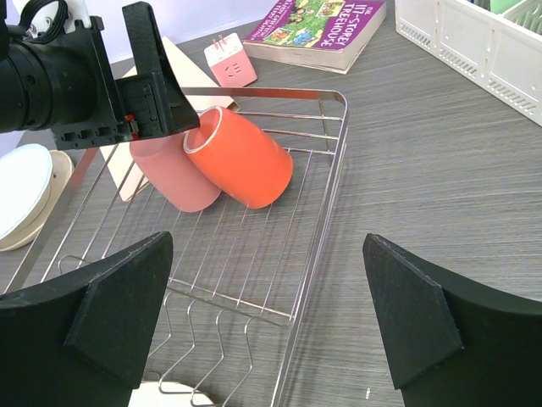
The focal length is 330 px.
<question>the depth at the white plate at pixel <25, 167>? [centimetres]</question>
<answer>58.5 centimetres</answer>
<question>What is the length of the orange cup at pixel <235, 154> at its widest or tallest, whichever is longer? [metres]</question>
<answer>0.111 metres</answer>
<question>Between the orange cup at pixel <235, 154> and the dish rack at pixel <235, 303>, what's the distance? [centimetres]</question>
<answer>16.7 centimetres</answer>
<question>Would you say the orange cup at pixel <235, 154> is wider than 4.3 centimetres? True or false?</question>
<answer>true</answer>
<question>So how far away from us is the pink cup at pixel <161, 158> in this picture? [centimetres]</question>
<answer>34.7 centimetres</answer>
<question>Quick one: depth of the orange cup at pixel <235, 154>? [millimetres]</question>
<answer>329 millimetres</answer>
